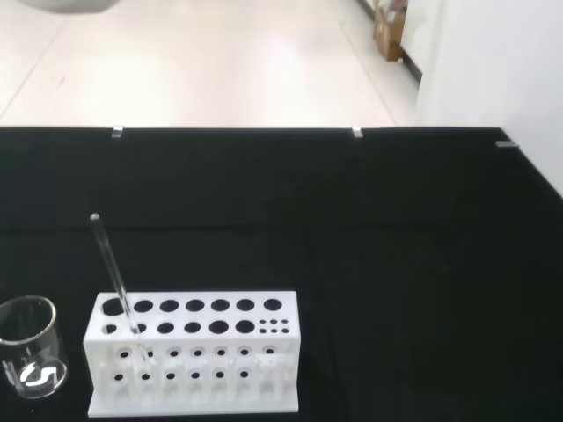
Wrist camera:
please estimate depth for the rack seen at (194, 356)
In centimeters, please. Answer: 60.7 centimetres
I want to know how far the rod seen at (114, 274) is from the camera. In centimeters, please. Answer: 52.4 centimetres
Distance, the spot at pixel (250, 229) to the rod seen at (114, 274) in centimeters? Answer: 36.5 centimetres
